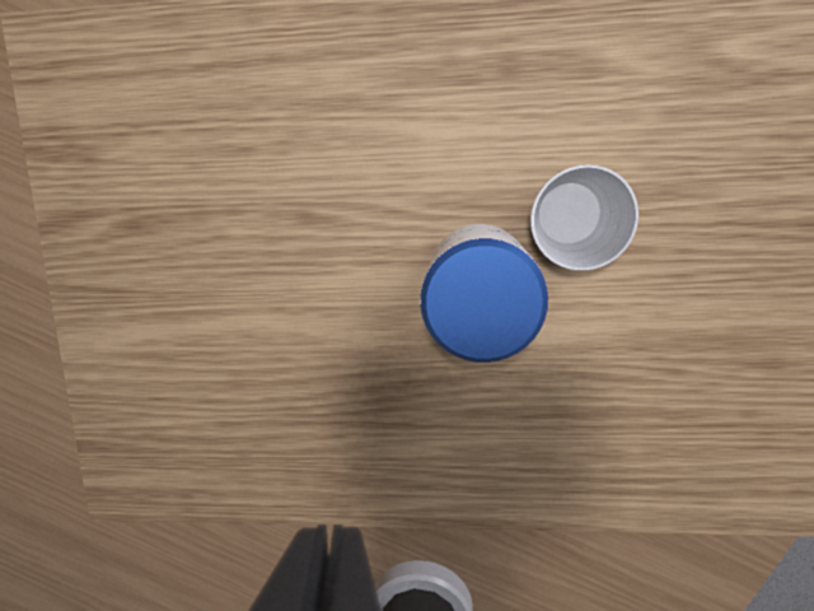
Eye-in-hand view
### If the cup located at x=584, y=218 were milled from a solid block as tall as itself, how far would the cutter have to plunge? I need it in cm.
About 5.3 cm.

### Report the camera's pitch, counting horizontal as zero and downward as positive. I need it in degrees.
About 76°.

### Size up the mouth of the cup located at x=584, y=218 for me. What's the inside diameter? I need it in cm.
About 6.3 cm.

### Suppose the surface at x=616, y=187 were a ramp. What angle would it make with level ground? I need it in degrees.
About 82°.

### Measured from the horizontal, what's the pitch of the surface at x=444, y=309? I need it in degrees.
About 0°.

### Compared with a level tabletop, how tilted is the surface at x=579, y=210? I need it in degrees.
About 0°.

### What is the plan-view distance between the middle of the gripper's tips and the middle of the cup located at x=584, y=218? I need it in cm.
About 10.1 cm.

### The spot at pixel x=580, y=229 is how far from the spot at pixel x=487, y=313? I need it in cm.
About 13.4 cm.

